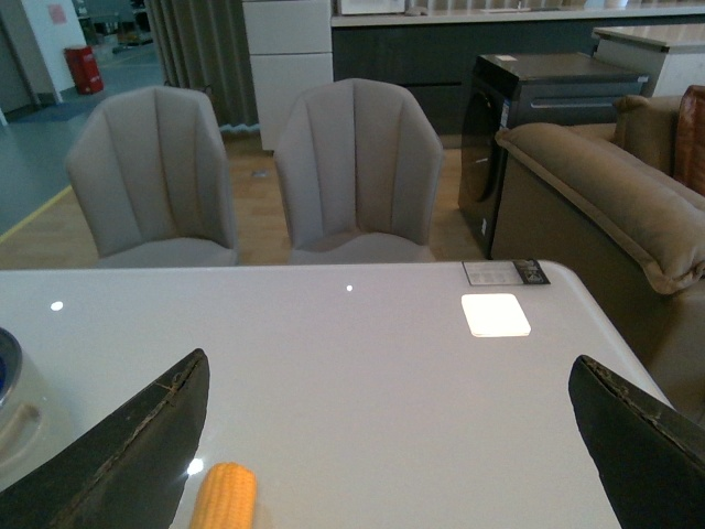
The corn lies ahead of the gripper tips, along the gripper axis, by 160 millimetres.
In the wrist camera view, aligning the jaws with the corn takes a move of 118 millimetres left and 289 millimetres down.
